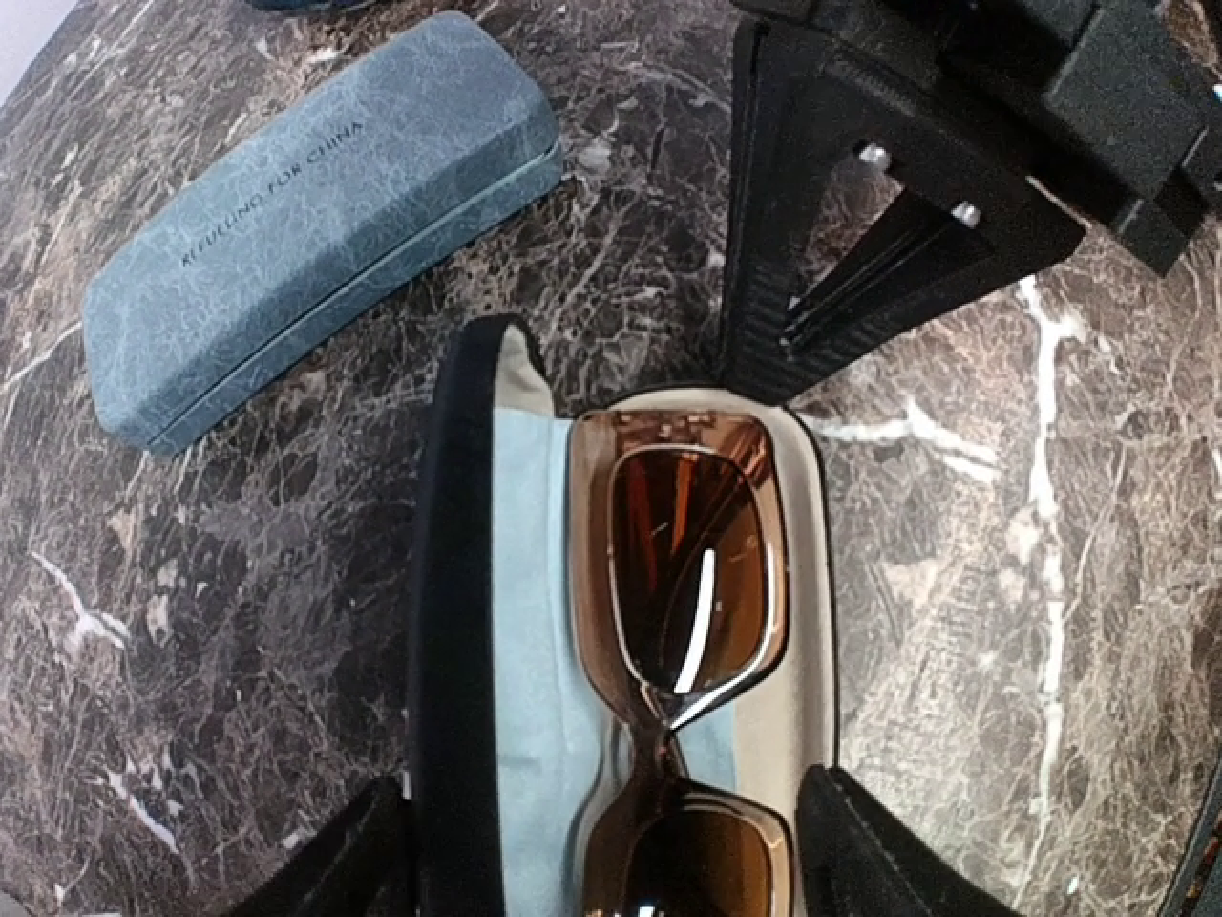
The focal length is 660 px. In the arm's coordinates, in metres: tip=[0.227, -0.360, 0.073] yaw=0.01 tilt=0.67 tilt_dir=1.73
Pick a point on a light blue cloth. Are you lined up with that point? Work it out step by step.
Light blue cloth: at (554, 721)
Spot straight below the gripper: (621, 780)
Offset right in the image ~ -0.012 m
Offset up in the image ~ 0.012 m
Image right, in the arm's axes = (cos(yaw), sin(yaw)) = (cos(0.01), sin(0.01)) = (1.000, 0.010)
Image up, in the arm's axes = (-sin(yaw), cos(yaw)) = (-0.010, 1.000)
Move = offset right * image right + offset up * image up = -0.012 * (1.000, 0.010) + 0.012 * (-0.010, 1.000) = (-0.012, 0.012) m
Target = tip + move = (0.227, -0.360) + (-0.012, 0.012) = (0.215, -0.348) m
Distance to move = sqrt((-0.012)**2 + 0.012**2) = 0.017 m
Lined up (within 0.02 m)? 0.017 < 0.02, so yes
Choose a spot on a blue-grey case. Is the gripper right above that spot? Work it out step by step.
Blue-grey case: at (413, 151)
Spot straight below the gripper: (621, 780)
Offset right in the image ~ -0.053 m
Offset up in the image ~ 0.148 m
Image right, in the arm's axes = (cos(yaw), sin(yaw)) = (cos(0.01), sin(0.01)) = (1.000, 0.010)
Image up, in the arm's axes = (-sin(yaw), cos(yaw)) = (-0.010, 1.000)
Move = offset right * image right + offset up * image up = -0.053 * (1.000, 0.010) + 0.148 * (-0.010, 1.000) = (-0.054, 0.147) m
Target = tip + move = (0.227, -0.360) + (-0.054, 0.147) = (0.173, -0.213) m
Distance to move = sqrt((-0.054)**2 + 0.147**2) = 0.157 m
Lined up (within 0.02 m)? 0.157 >= 0.02, so no
